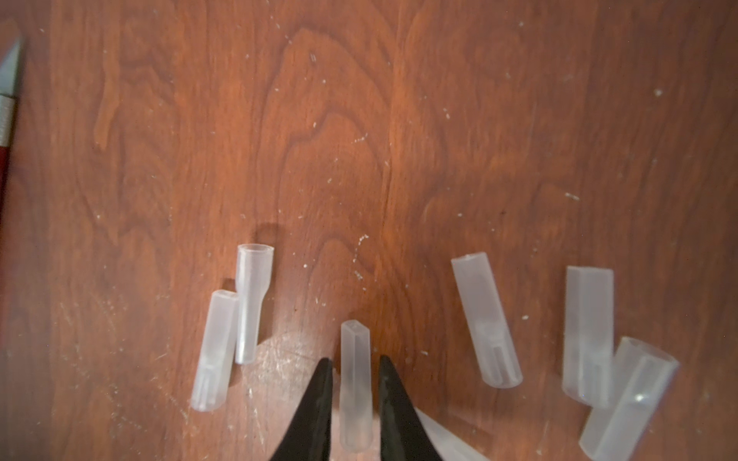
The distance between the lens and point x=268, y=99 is 10.1 cm.
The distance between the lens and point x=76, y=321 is 11.5 cm.
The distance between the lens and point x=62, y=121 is 11.1 cm.
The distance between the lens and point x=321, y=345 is 10.3 cm.
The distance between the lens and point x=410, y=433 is 6.8 cm.
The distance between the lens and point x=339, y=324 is 10.2 cm.
